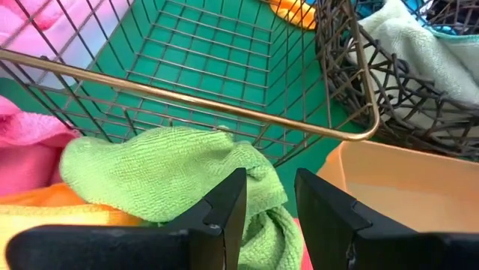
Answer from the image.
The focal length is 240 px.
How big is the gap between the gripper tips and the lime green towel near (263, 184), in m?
0.011 m
